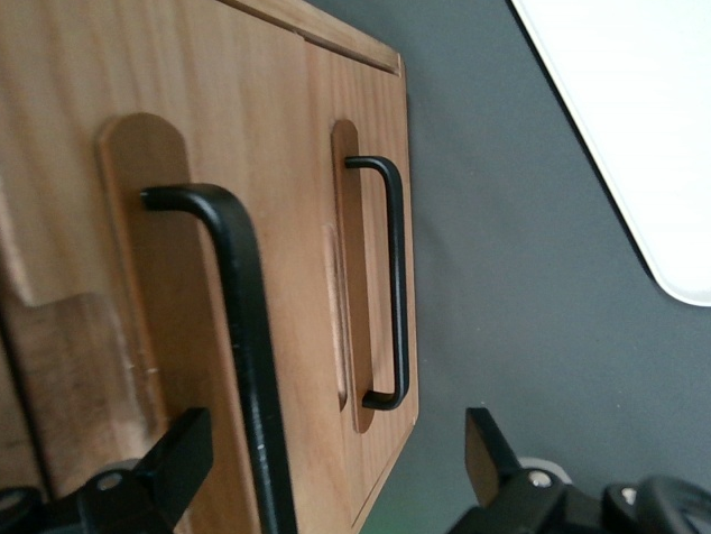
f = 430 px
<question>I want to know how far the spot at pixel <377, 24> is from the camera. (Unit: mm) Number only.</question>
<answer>363</answer>
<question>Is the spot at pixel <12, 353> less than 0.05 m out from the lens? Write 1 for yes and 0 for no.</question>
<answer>0</answer>
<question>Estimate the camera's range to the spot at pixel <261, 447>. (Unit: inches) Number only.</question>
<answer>5.5</answer>
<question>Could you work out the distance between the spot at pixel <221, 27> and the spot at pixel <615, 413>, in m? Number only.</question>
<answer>0.402</answer>
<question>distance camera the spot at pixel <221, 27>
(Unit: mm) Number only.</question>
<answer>168</answer>
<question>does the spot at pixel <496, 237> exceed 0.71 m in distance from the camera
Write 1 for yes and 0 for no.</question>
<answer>0</answer>
